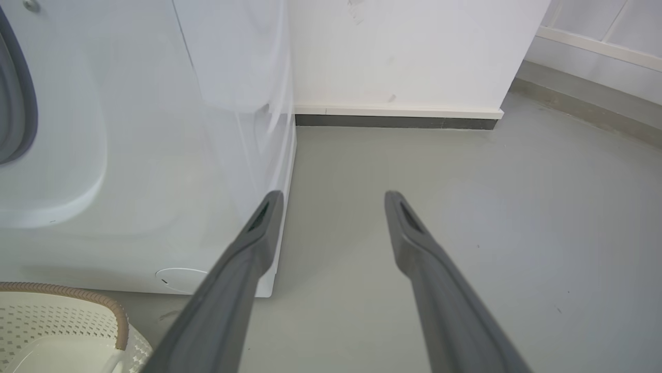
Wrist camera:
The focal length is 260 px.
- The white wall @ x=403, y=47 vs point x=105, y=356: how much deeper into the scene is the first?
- 13.0 in
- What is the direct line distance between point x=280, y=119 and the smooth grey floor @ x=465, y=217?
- 19.5 in
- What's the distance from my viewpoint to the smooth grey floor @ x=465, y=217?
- 24.5 in
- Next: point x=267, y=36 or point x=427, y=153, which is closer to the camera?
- point x=267, y=36
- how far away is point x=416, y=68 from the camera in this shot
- 29.9 in
